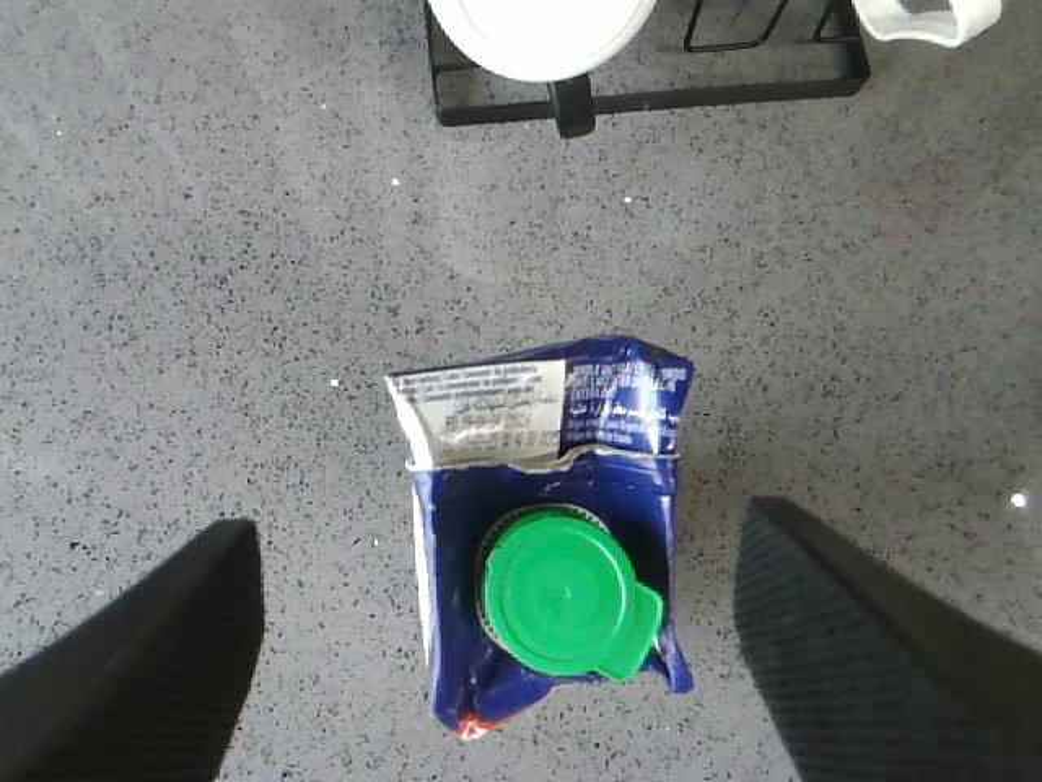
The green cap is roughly 1.5 inches across.
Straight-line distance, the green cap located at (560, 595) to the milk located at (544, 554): 0.4 inches.
